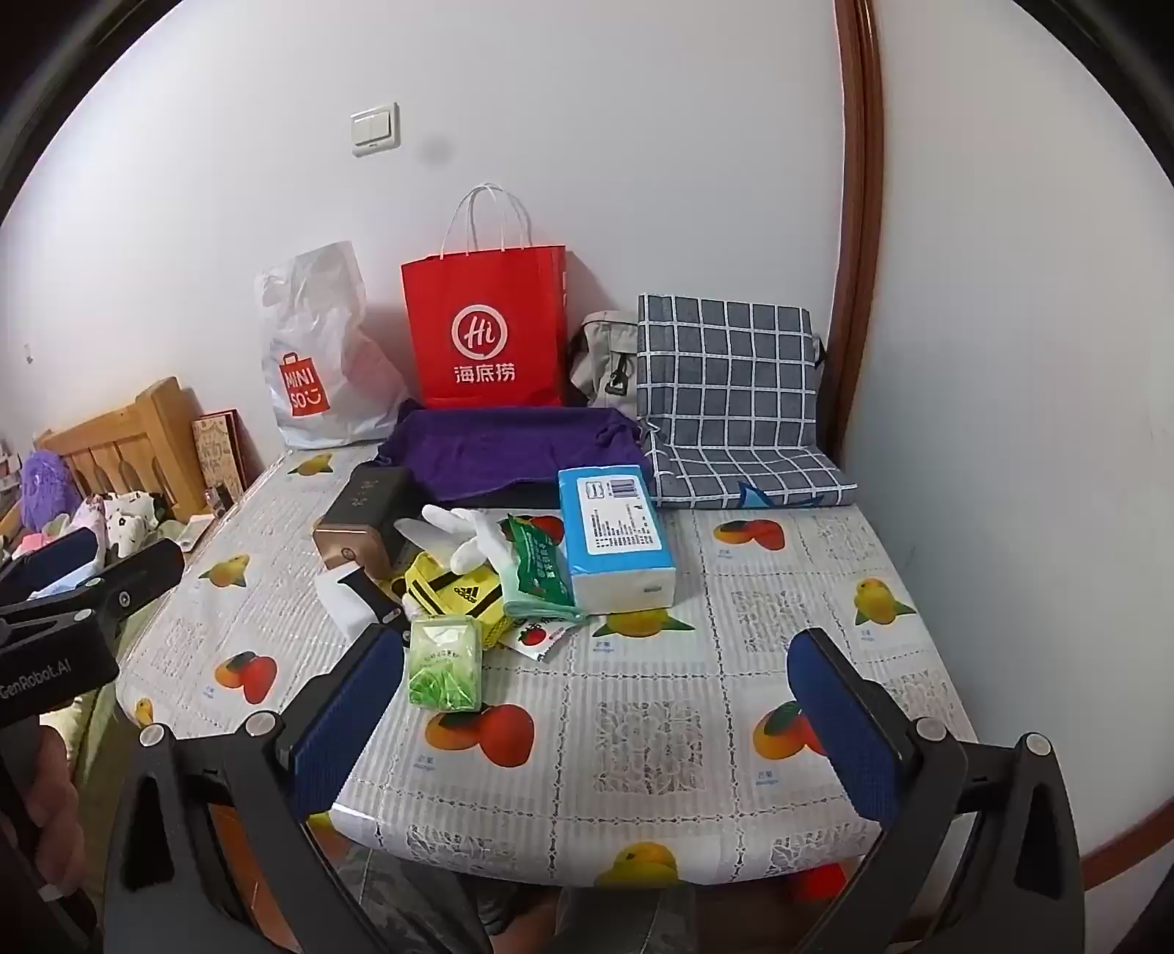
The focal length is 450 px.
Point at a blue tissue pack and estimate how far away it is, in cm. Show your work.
Pixel: (621, 568)
Endpoints: (564, 545), (663, 532)
Size in the image = √((663 − 564)² + (545 − 532)²) = 100 px
True size ≈ 8.9 cm
Depth = focal length × true size / size in the image = 450 × 8.9 / 100 = 40.0 cm
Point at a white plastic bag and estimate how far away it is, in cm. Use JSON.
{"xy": [336, 389], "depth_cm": 57.8}
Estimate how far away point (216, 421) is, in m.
0.771
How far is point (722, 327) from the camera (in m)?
0.584
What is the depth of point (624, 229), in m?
0.631
